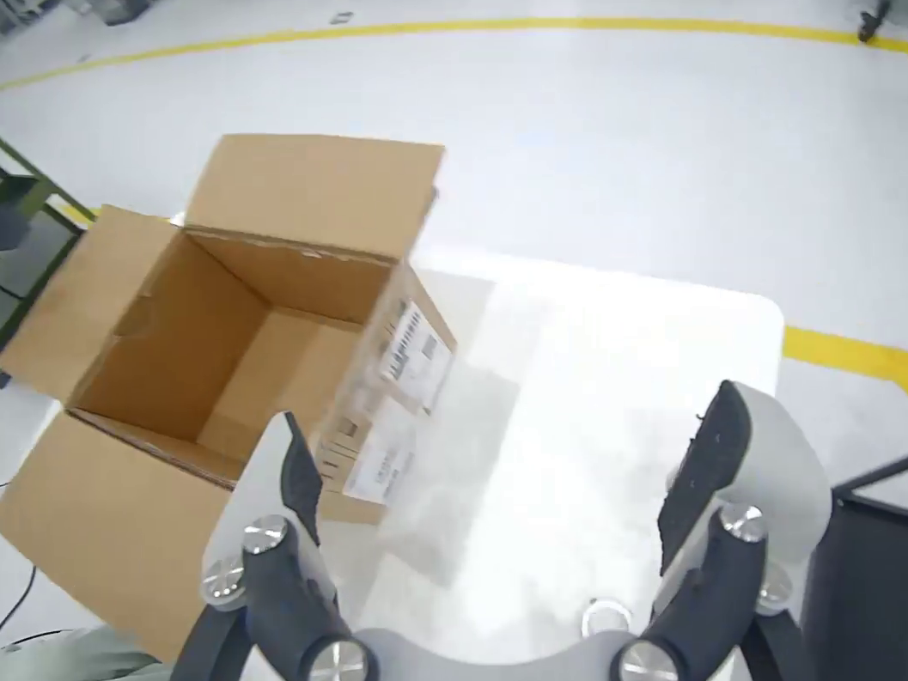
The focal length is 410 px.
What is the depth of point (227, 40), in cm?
236.6
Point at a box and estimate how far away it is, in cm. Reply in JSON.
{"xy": [170, 340], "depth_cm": 47.1}
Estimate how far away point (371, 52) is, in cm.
197.8
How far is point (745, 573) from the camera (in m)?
0.070
